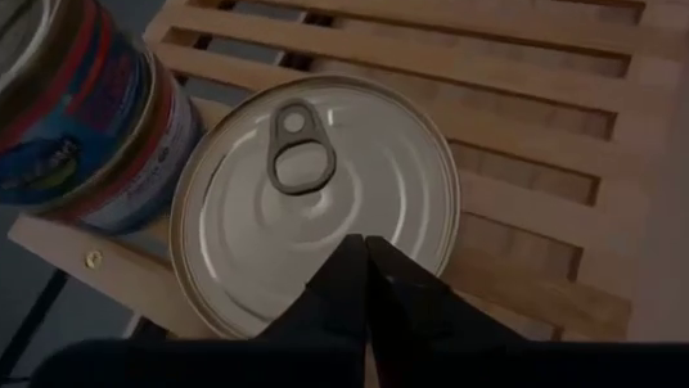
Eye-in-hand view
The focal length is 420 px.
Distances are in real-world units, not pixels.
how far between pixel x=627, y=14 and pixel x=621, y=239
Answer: 9.5 centimeters.
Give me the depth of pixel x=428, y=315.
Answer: 6.6 centimeters.
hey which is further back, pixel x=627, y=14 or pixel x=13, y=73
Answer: Pixel x=627, y=14.
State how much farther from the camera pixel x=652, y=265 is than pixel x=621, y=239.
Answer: 14.5 centimeters.
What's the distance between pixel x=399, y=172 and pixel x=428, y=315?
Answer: 8.7 centimeters.
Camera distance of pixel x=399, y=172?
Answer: 14.9 centimeters.
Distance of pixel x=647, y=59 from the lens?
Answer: 15.2 centimeters.
